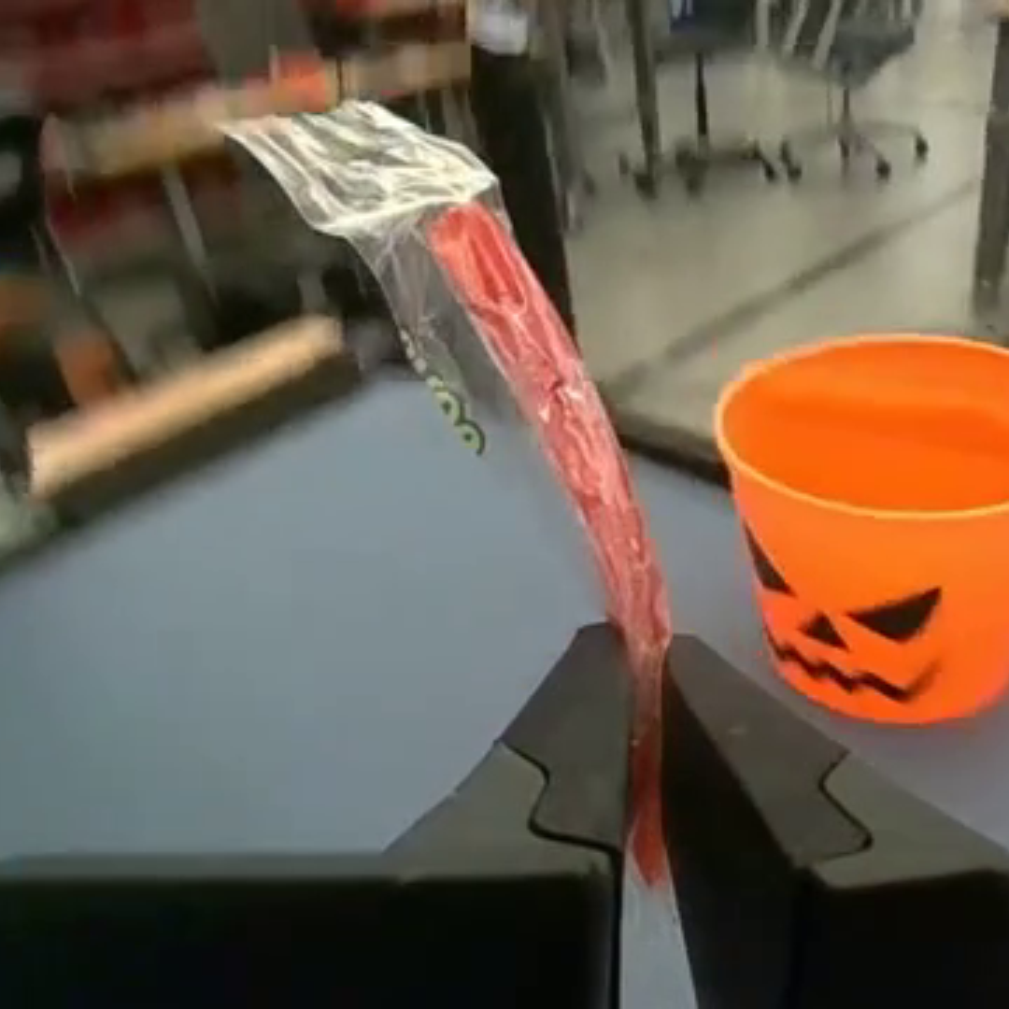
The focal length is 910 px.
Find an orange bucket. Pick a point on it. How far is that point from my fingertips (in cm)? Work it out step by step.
Where the fingertips would meet: pixel (654, 664), depth ≈ 10.9 cm
Orange bucket: pixel (915, 519), depth ≈ 30.5 cm
Ahead = object depth − fingertip depth = 30.5 − 10.9 = 19.6 cm
Right of the fingertips ≈ 10.7 cm
Down from the fingertips ≈ -1.5 cm
Total distance = √(ahead² + right² + down²) = √(19.6² + 10.7² + (-1.5)²) = 22.4 cm
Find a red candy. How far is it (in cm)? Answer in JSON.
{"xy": [503, 309], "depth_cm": 11.1}
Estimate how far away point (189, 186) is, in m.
3.296
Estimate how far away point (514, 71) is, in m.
1.944
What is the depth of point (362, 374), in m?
0.734
